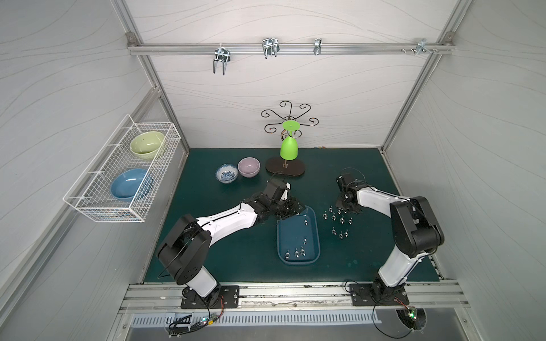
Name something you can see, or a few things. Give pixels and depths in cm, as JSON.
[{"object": "teal plastic storage box", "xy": [299, 235], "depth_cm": 89.6}, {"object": "pink bowl", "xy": [249, 167], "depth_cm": 110.3}, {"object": "green plastic goblet", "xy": [289, 145], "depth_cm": 92.7}, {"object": "black metal cup stand", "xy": [288, 164], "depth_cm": 113.7}, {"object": "aluminium front base rail", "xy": [338, 294], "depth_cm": 77.1}, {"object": "blue patterned small bowl", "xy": [225, 174], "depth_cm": 110.4}]
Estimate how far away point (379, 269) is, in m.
0.670
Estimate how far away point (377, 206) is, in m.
0.623
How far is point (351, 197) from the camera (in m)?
0.733
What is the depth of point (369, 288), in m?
0.766
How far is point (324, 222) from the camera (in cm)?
93.9
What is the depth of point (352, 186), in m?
0.798
